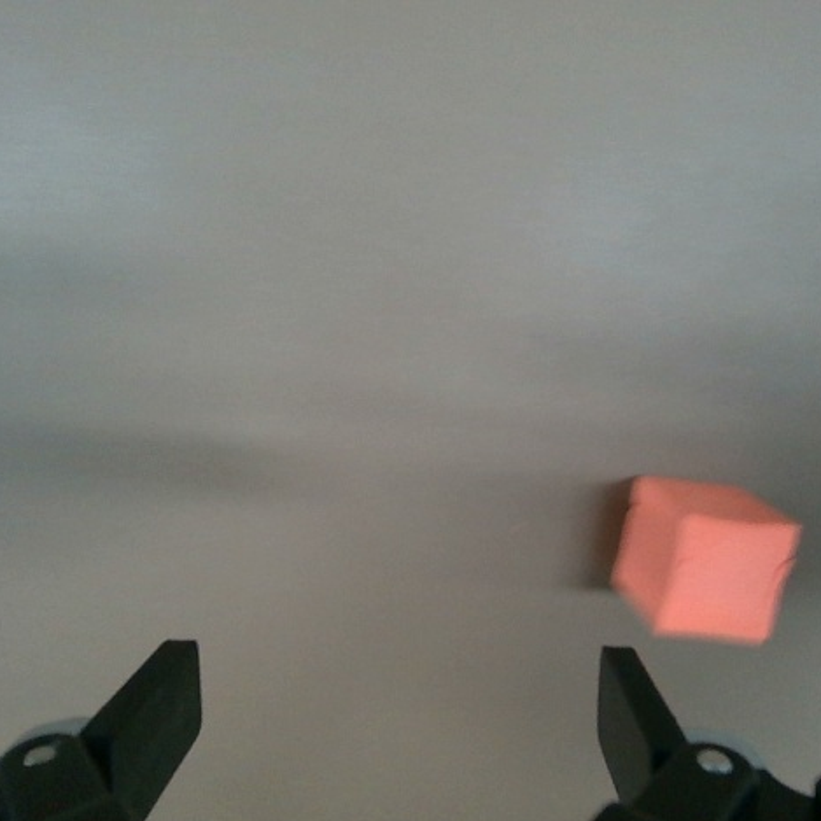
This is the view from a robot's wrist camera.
1. Ignoring left-right and up-down, how far ahead of the fingers along the tool axis is the orange block at x=708, y=555?
[a] 15 cm
[b] 9 cm
[a]
2. Checking alignment with the orange block at x=708, y=555: does the arm go left or right?
[a] right
[b] left
[a]
